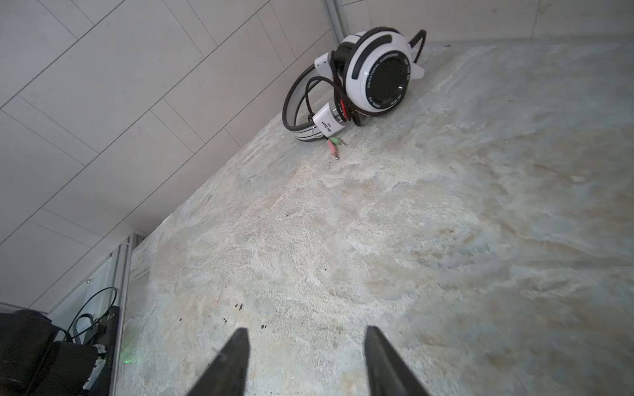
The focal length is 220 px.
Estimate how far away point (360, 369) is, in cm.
18.8
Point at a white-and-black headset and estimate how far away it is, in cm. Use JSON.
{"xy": [370, 68], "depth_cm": 28.8}
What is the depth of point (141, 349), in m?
0.33
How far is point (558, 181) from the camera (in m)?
0.19
